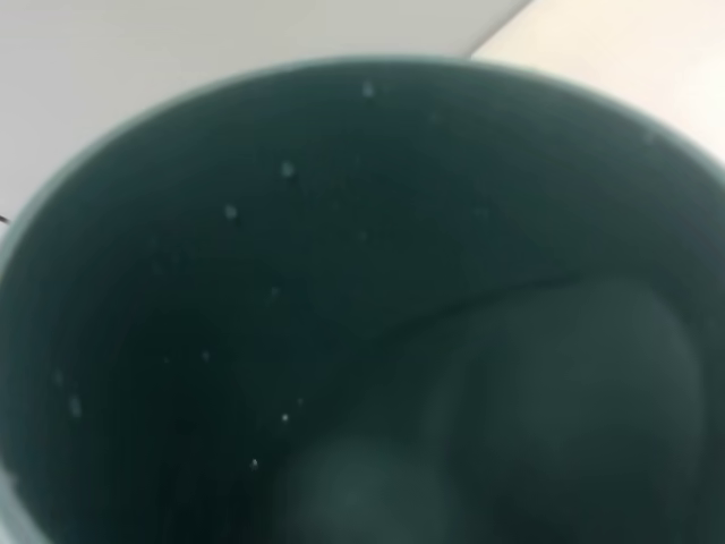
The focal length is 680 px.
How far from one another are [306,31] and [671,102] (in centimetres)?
21.1

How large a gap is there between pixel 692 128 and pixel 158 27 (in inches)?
10.92

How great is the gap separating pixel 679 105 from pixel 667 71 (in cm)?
1.7

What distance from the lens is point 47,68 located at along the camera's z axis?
1.282 feet

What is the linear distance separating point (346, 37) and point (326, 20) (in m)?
0.014

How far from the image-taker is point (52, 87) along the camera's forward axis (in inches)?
15.78

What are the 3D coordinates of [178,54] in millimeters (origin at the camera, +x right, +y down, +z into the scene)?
(-107, -124, 388)

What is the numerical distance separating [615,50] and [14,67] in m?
0.320

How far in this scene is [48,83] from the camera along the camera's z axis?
399mm

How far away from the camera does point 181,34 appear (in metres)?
0.378

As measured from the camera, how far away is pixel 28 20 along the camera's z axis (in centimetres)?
36.8

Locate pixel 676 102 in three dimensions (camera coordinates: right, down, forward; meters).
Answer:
(0.107, -0.060, 0.241)

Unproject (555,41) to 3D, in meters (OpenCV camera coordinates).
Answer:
(0.082, -0.103, 0.305)

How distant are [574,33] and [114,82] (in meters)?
0.256

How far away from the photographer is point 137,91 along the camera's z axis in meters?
0.402

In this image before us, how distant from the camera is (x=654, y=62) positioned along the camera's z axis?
255mm

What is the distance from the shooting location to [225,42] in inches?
15.12

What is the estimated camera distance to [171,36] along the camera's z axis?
14.93 inches
